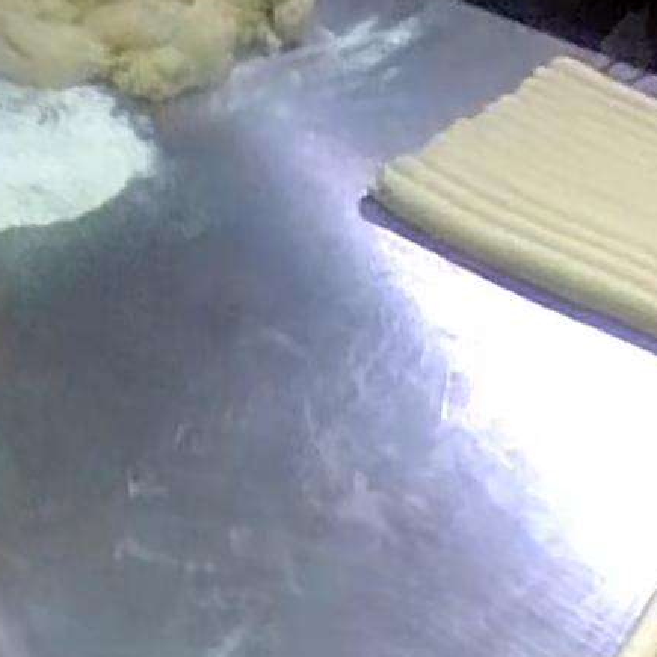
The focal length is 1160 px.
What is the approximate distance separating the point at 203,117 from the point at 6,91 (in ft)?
0.480

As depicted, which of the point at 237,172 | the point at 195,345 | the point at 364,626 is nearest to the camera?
the point at 364,626

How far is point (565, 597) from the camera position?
60.0cm

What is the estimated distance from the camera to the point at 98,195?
78.3 cm

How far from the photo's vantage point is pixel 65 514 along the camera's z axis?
57.4 centimetres

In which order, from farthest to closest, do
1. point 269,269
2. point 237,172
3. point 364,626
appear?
1. point 237,172
2. point 269,269
3. point 364,626

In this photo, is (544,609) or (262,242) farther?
(262,242)

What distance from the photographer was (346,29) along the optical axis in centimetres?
98.4

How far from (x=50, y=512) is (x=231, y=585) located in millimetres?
98

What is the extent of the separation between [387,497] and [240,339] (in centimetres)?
12.8

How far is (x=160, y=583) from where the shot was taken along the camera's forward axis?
559mm

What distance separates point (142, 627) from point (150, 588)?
23mm

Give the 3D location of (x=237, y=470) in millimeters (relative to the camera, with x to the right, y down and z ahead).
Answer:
(-48, 76, 617)

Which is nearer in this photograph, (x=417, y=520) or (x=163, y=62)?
(x=417, y=520)

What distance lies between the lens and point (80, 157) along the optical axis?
0.798 meters

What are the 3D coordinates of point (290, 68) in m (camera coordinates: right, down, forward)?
(-0.031, -0.205, 0.929)

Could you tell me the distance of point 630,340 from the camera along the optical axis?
0.818 meters

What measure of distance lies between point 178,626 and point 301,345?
0.200m

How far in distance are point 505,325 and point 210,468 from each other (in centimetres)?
27.5

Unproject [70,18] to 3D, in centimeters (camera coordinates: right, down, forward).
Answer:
(-19.5, -23.3, 87.5)

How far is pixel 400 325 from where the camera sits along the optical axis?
724mm

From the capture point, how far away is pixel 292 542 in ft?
1.953
